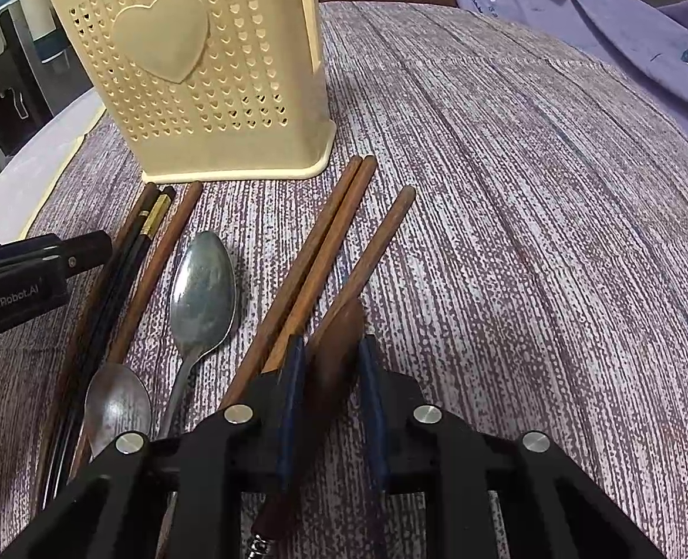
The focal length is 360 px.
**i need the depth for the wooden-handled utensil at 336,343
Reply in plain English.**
Estimated at 12.9 centimeters.

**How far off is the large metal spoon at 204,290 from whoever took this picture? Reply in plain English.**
About 13.8 centimeters.

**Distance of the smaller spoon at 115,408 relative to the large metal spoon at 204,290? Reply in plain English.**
6.3 centimeters

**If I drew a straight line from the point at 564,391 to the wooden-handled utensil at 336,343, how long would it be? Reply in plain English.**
It's about 9.1 centimeters.

